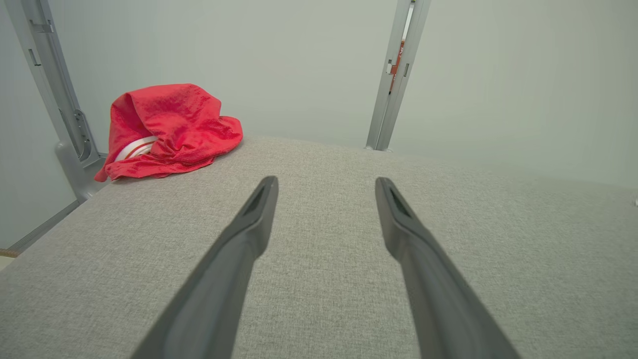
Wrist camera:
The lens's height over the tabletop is 0.199 metres.
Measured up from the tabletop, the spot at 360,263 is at 0.000 metres.
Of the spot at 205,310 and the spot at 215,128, the spot at 215,128 is lower.
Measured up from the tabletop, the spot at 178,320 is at 0.142 metres.
